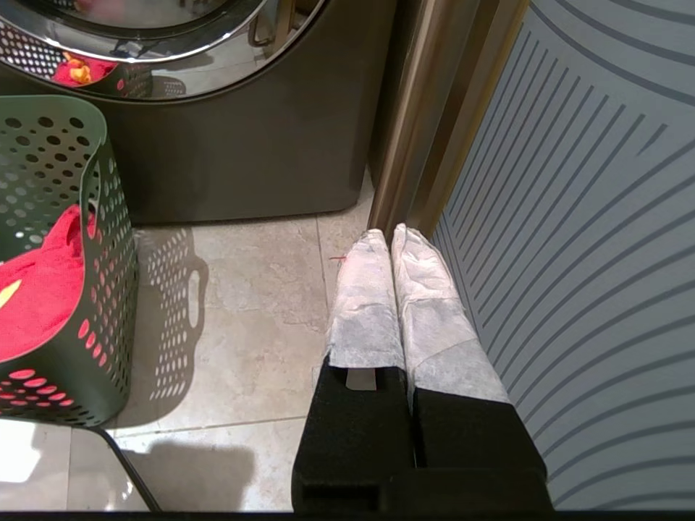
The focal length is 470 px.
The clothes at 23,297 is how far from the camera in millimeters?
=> 575 millimeters
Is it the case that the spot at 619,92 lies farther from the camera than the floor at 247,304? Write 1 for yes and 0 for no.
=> 0
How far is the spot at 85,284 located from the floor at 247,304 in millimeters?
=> 331 millimeters
